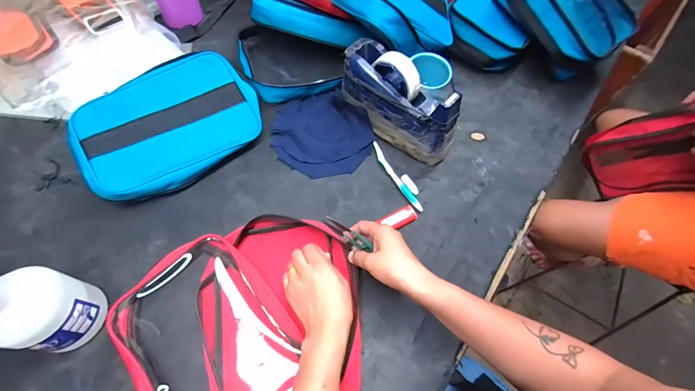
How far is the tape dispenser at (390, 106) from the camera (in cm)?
52.8
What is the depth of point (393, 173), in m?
0.519
